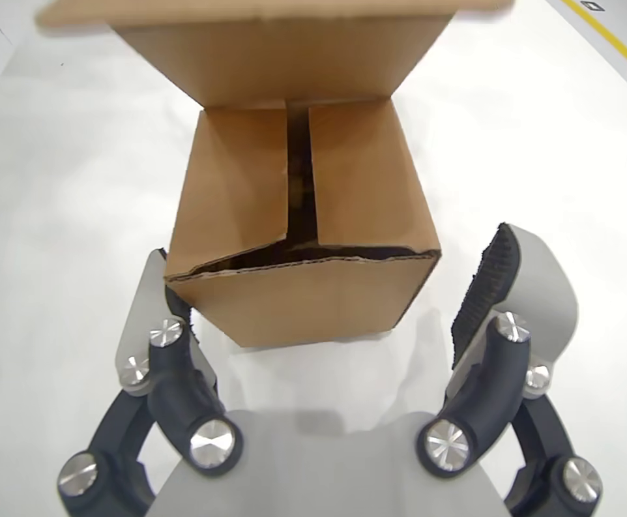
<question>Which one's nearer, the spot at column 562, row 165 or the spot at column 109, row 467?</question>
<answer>spot at column 109, row 467</answer>
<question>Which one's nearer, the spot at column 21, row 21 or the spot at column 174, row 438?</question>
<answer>spot at column 174, row 438</answer>
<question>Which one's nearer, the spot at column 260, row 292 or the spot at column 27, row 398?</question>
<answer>spot at column 260, row 292</answer>
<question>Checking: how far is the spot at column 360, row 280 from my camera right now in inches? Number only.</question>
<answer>4.0</answer>
